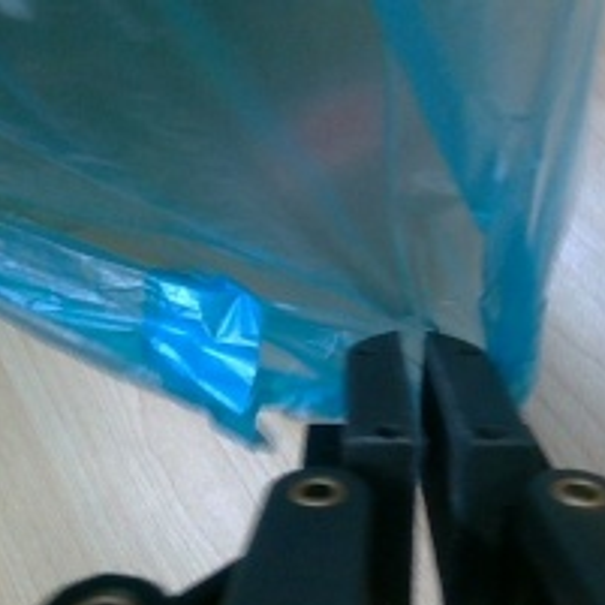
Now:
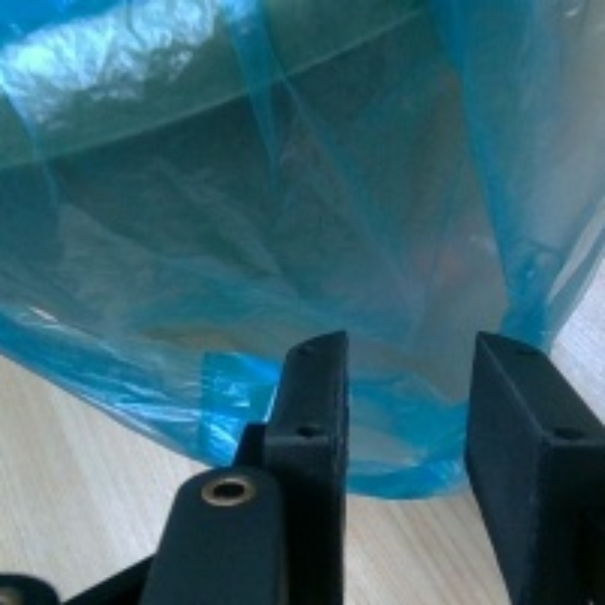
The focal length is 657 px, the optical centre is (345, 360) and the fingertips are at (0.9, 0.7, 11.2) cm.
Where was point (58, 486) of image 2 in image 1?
[0, 420]
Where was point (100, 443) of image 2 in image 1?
[42, 373]
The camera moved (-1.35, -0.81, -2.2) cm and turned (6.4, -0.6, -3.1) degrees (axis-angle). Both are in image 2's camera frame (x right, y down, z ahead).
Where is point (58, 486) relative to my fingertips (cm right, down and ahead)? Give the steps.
In image 1: (0, 420)
Lens distortion: small
Corrected for the turn = (0, 420) rotated by (-6.4, 0.6, 3.1) degrees = (-1, 476)
Parallax in x = -1 - 58 = -59 px
Pixels from centre = -1 - 345 = -346 px
Depth = (focal length * move right - pixels from centre * move ahead) / parallax = (657 * (-1.35) - (-346) * (-2.2)) / (-59) = (-886.95 - 761.2) / (-59) = -1648.15 / (-59) = 27.9 cm
Right of the camera = (x - centre x) * depth / focal length = (58 - 345) * 27.9 / 657 = -12.2 cm
Down from the camera = (y - centre y) * depth / focal length = (486 - 360) * 27.9 / 657 = 5.4 cm
From the fingertips = (right, down, depth) - fingertips = (-12.2, 5.4, 27.9) - (0.9, 0.7, 11.2) = (-13.1, 4.7, 16.7) cm
If I closed now, would that point be between the fingertips? no
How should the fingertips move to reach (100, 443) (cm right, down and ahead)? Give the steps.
In image 1: (42, 373)
Lens distortion: small
Corrected for the turn = (42, 373) rotated by (-6.4, 0.6, 3.1) degrees = (46, 430)
Parallax in x = 46 - 100 = -54 px
Pixels from centre = 46 - 345 = -299 px
Depth = (focal length * move right - pixels from centre * move ahead) / parallax = (657 * (-1.35) - (-299) * (-2.2)) / (-54) = (-886.95 - 657.8) / (-54) = -1544.75 / (-54) = 28.6 cm
Right of the camera = (x - centre x) * depth / focal length = (100 - 345) * 28.6 / 657 = -10.7 cm
Down from the camera = (y - centre y) * depth / focal length = (443 - 360) * 28.6 / 657 = 3.6 cm
From the fingertips = (right, down, depth) - fingertips = (-10.7, 3.6, 28.6) - (0.9, 0.7, 11.2) = (-11.6, 2.9, 17.4) cm
If I closed now, would that point be between the fingertips? no
